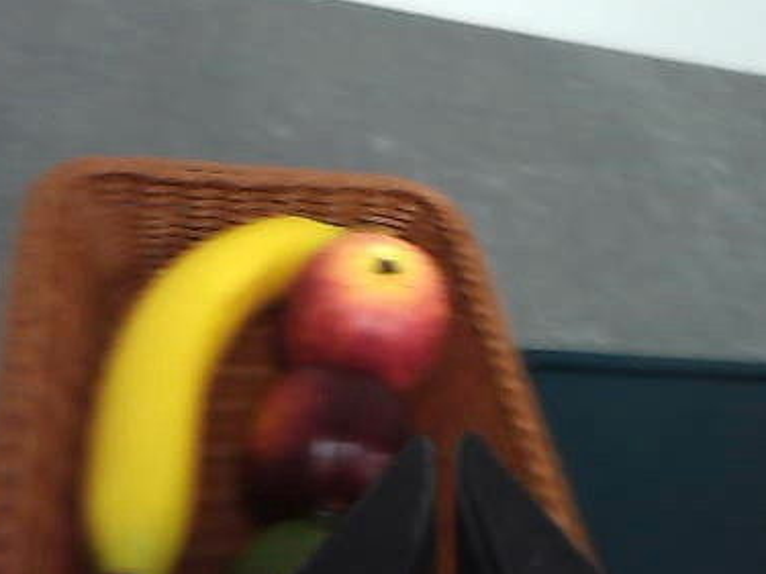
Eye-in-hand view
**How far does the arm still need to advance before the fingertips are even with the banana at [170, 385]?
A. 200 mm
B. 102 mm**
A

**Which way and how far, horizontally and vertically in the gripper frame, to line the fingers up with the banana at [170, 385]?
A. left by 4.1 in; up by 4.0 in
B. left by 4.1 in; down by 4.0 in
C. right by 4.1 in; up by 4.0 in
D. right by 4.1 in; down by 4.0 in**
B

